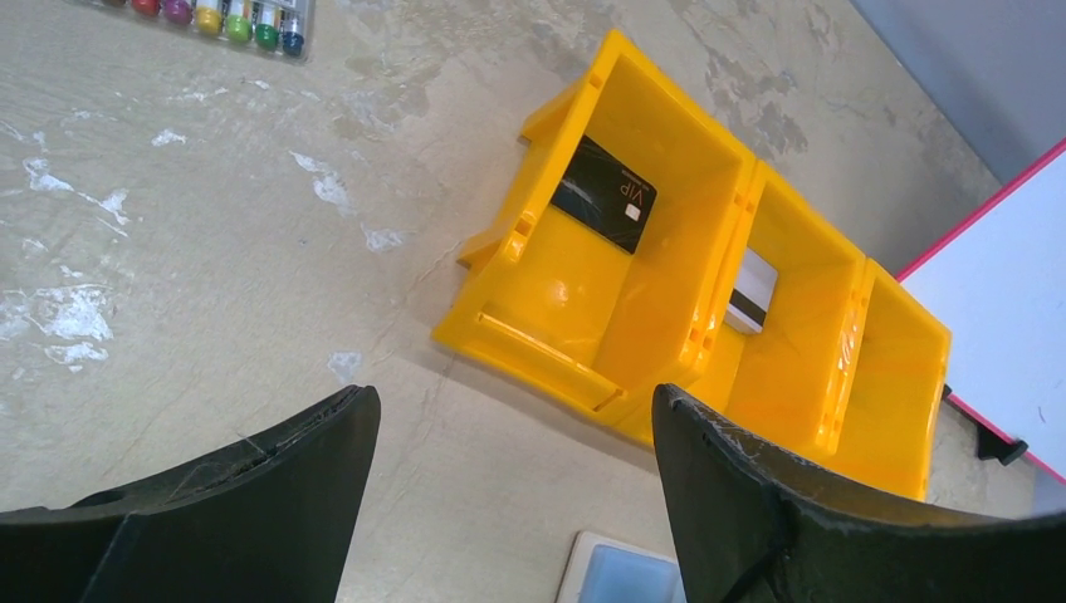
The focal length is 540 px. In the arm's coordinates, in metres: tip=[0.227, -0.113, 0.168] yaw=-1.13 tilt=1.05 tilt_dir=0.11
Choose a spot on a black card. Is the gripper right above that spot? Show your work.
Black card: at (605, 195)
Where the gripper would land: (379, 389)
Error right in the image ≈ 0.139 m
Error up in the image ≈ 0.126 m
Image right, in the arm's axes = (cos(yaw), sin(yaw)) = (cos(-1.13), sin(-1.13)) = (0.427, -0.904)
Image up, in the arm's axes = (-sin(yaw), cos(yaw)) = (0.904, 0.427)
Move = error right × image right + error up × image up = 0.139 × (0.427, -0.904) + 0.126 × (0.904, 0.427) = (0.173, -0.072) m
Goal = tip + move = (0.227, -0.113) + (0.173, -0.072) = (0.400, -0.185) m
Distance to move = √(0.173² + (-0.072)²) = 0.187 m
Lined up (within 0.02 m)? 0.187 ≥ 0.02, so no
